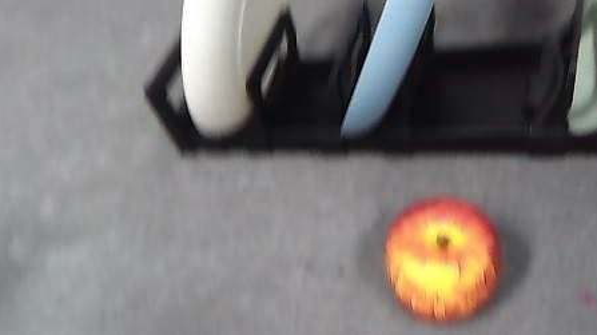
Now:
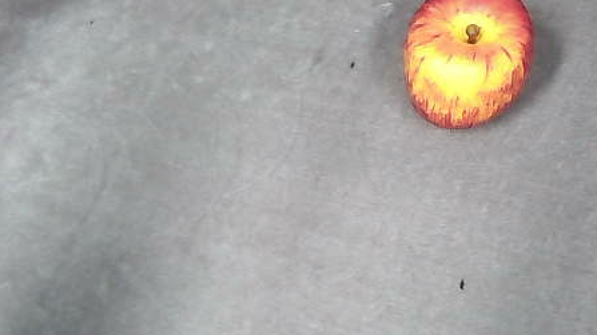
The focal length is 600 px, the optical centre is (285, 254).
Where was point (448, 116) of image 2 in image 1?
[431, 312]
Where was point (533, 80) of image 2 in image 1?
[506, 277]
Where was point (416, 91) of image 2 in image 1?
[399, 292]
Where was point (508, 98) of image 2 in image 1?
[484, 293]
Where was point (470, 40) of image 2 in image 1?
[442, 248]
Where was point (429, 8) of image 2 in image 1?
[403, 223]
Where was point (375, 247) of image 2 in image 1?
out of view
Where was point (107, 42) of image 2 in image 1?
[120, 264]
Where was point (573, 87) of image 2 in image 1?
[544, 280]
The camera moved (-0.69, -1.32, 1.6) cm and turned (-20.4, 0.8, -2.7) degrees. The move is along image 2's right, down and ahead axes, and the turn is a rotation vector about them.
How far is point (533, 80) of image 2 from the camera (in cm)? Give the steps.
Match in image 1: (506, 277)
Lens distortion: small
Without the rotation = (506, 277) rotated by (20.4, -0.8, 2.7) degrees = (511, 68)
Disparity in x = 511 - 533 = -22 px
Pixels from centre = 511 - 285 = 226 px
Depth = (focal length * move right - pixels from centre * move ahead) / disparity = (600 * (-0.69) - 226 * 1.6) / (-22) = (-414 - 361.6) / (-22) = -775.6 / (-22) = 35.3 cm
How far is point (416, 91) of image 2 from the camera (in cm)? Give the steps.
Match in image 1: (399, 292)
Lens distortion: small
Without the rotation = (399, 292) rotated by (20.4, -0.8, 2.7) degrees = (398, 79)
Disparity in x = 398 - 416 = -18 px
Pixels from centre = 398 - 285 = 113 px
Depth = (focal length * move right - pixels from centre * move ahead) / disparity = (600 * (-0.69) - 113 * 1.6) / (-18) = (-414 - 180.8) / (-18) = -594.8 / (-18) = 33.0 cm
